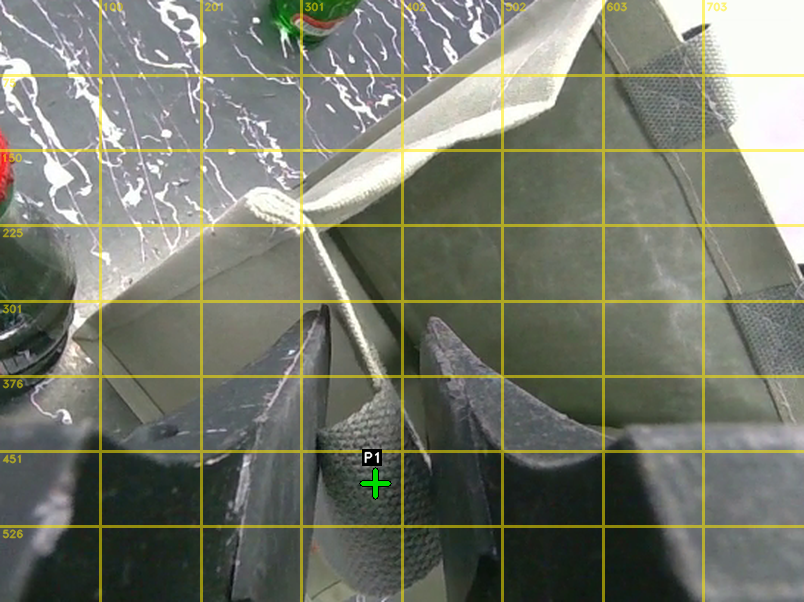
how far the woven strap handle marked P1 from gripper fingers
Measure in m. 0.039
